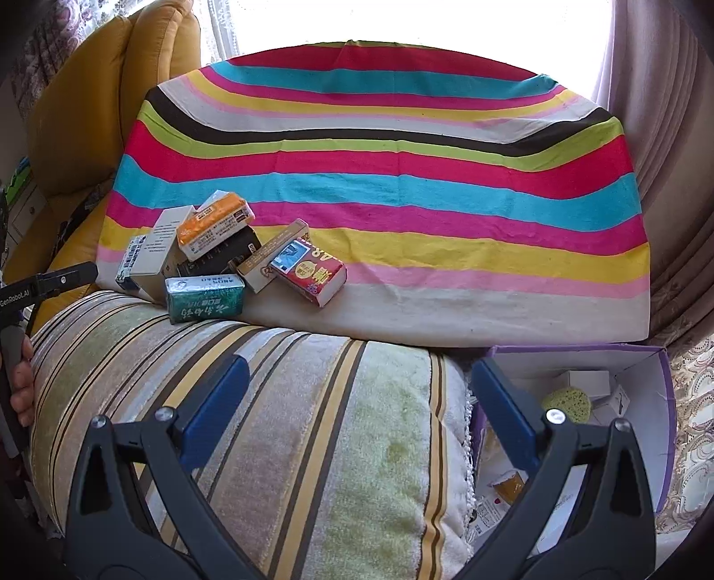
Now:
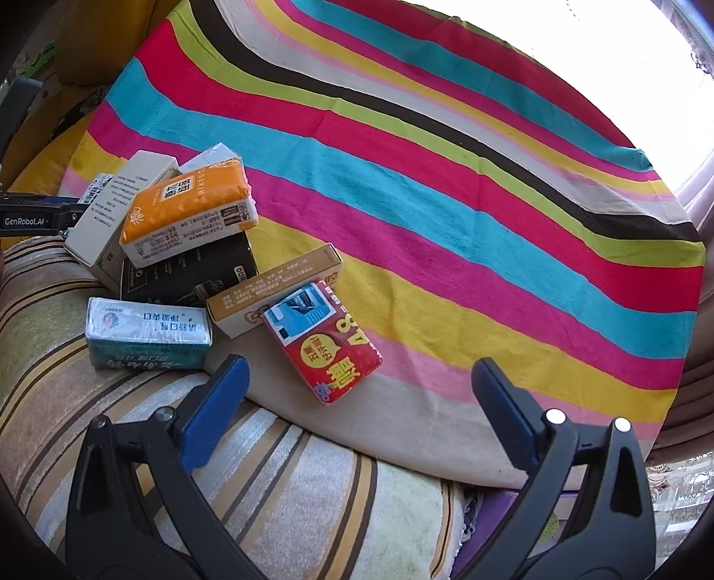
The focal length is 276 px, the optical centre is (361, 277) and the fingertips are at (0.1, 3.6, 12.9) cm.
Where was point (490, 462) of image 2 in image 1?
[458, 324]
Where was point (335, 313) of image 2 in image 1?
[310, 249]
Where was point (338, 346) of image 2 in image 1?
[315, 263]
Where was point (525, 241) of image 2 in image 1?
[444, 182]
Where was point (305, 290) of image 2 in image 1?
[290, 244]
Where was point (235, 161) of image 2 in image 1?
[232, 193]
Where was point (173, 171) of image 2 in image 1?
[193, 213]
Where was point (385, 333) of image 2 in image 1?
[349, 260]
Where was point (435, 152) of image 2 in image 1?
[360, 151]
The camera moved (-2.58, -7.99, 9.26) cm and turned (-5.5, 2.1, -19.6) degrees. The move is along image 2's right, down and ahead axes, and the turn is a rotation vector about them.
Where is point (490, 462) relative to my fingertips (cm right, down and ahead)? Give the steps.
Match in image 1: (458, 324)
Lens distortion: too large to triangulate
Estimated depth ~ 13.8 cm
Right of the camera ~ 8.6 cm
Down from the camera ~ 12.4 cm
Offset = (right, down, depth) - fingertips = (8.6, 12.4, 13.8) - (0.1, 3.6, 12.9) = (8.5, 8.8, 0.9) cm
Between the fingers? no
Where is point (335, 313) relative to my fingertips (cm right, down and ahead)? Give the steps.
Match in image 1: (310, 249)
Lens distortion: small
With the camera's turn undone = (310, 249) rotated by (5.5, -2.1, 19.6) degrees = (316, 204)
Shift in y = 204 - 313 = -109 px
Pixels from centre = 204 - 277 = -73 px
Depth = (focal length * move down - pixels from centre * move ahead) / shift = (276 * (-7.99) - (-73) * 9.26) / (-109) = (-2205.24 - (-675.98)) / (-109) = -1529.26 / (-109) = 14.0 cm
Right of the camera = (x - centre x) * depth / focal length = (335 - 361) * 14.0 / 276 = -1.3 cm
Down from the camera = (y - centre y) * depth / focal length = (313 - 277) * 14.0 / 276 = 1.8 cm
Offset = (right, down, depth) - fingertips = (-1.3, 1.8, 14.0) - (0.1, 3.6, 12.9) = (-1.4, -1.8, 1.1) cm
Between the fingers? no
